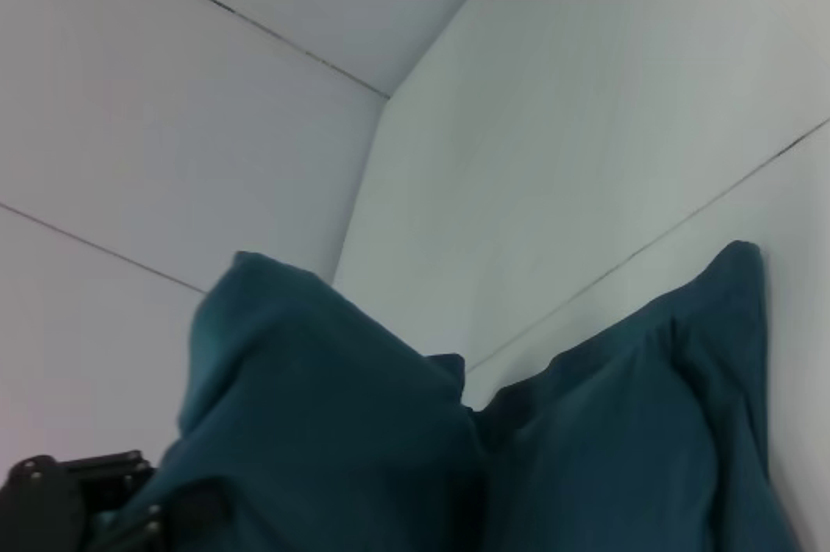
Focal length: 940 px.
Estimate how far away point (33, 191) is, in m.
1.006
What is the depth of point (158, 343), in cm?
102.3
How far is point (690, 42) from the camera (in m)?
0.584
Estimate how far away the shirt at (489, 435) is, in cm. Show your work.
Actual size ≈ 25.9 cm
Edges: (178, 435), (766, 435)
Size in pixels = 766 − 178 = 588 px
Distance = focal length × actual size ÷ size in pixels = 940 × 25.9 ÷ 588 = 41.4 cm
